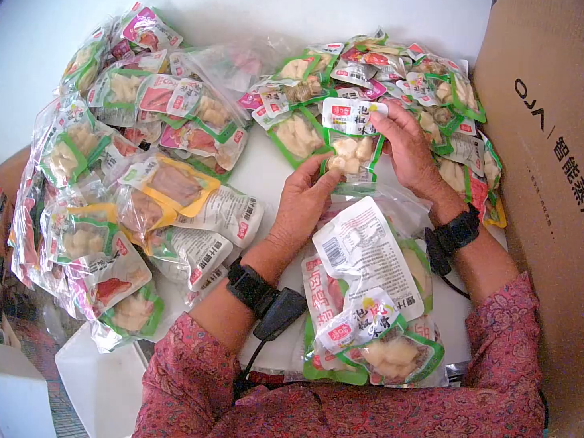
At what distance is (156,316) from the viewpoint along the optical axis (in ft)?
0.899

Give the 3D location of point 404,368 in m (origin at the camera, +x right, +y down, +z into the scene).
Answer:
(0.112, 0.151, 0.194)

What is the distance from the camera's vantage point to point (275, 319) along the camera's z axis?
0.873 ft

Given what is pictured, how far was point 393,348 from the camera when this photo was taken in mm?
197

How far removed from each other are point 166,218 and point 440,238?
340 millimetres

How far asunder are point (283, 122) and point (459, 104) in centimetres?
30.7

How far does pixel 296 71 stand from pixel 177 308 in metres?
0.434

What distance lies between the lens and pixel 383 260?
22.5 centimetres

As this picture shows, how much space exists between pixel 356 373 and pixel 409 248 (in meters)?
0.161

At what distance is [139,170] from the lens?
287 mm

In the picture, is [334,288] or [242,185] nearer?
[334,288]

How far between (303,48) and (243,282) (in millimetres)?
477

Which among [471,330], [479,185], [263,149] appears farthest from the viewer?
[263,149]

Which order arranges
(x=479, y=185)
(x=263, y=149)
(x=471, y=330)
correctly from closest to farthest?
1. (x=471, y=330)
2. (x=479, y=185)
3. (x=263, y=149)

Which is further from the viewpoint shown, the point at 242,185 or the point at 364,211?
the point at 242,185

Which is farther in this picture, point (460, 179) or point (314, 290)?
point (460, 179)

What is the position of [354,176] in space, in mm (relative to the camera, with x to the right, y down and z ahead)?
(82, -56, 309)

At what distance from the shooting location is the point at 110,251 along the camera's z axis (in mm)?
255

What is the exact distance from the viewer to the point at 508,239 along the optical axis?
29.3 centimetres

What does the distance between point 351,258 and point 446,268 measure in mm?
152

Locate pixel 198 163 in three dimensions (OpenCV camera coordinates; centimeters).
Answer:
(-15.1, -8.9, 36.8)

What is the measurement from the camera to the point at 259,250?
27.7cm

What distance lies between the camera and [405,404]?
0.198 meters
